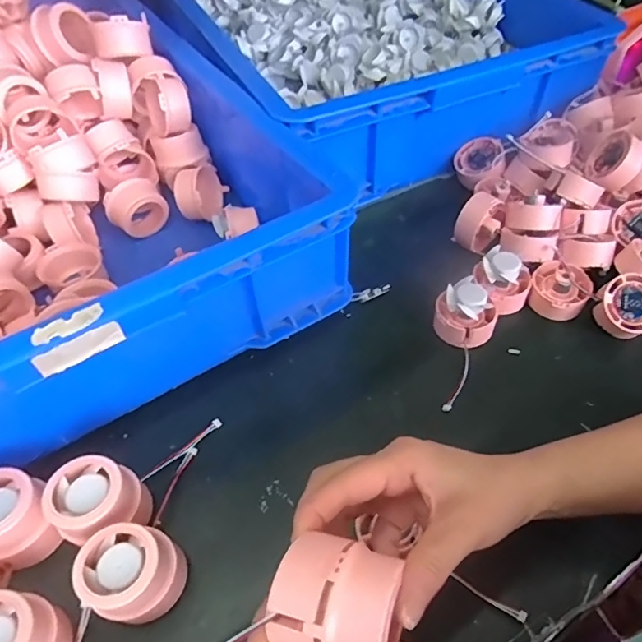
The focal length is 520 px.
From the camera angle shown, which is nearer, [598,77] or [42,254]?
[42,254]

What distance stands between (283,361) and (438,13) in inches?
20.46

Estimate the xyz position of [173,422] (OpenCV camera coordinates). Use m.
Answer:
(-0.116, 0.081, 0.420)

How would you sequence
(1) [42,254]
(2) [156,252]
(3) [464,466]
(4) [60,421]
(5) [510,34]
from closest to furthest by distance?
(3) [464,466] < (4) [60,421] < (1) [42,254] < (2) [156,252] < (5) [510,34]

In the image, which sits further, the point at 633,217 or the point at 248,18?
the point at 248,18

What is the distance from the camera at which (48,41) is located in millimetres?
520

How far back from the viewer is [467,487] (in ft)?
0.82

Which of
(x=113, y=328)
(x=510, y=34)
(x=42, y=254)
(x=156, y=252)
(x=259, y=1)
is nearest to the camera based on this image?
(x=113, y=328)

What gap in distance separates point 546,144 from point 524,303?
0.19 m

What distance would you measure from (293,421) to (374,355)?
0.309ft

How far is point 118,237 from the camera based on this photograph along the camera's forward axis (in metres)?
0.55

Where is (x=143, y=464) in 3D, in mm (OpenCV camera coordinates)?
(-131, 109, 396)

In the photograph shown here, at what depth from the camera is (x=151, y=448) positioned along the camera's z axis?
40.6 centimetres

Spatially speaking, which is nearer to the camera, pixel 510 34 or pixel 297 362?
pixel 297 362

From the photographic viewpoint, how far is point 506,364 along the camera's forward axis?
43.5 cm

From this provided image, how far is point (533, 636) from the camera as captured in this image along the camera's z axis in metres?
0.30

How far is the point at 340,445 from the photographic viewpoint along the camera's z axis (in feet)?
1.29

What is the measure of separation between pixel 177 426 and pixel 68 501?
9.5cm

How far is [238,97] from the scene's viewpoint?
0.49 metres

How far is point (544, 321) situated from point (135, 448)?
364mm

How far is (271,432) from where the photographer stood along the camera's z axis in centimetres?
40.7

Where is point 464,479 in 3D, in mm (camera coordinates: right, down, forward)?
(73, 81, 252)

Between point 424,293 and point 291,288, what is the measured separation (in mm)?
128
